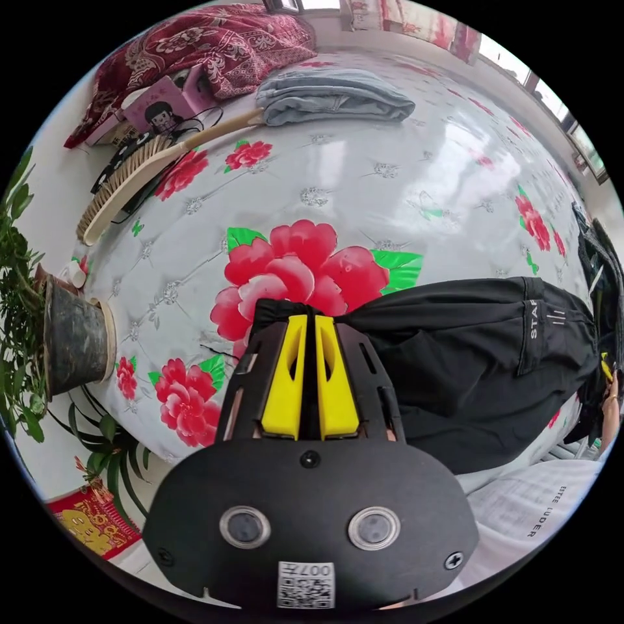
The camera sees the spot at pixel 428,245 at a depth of 18.2 centimetres.
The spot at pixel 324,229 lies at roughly 19.1 centimetres from the camera.
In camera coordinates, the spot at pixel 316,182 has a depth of 19.8 centimetres.
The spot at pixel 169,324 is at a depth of 20.2 centimetres.
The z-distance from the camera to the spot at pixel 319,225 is 19.2 centimetres.
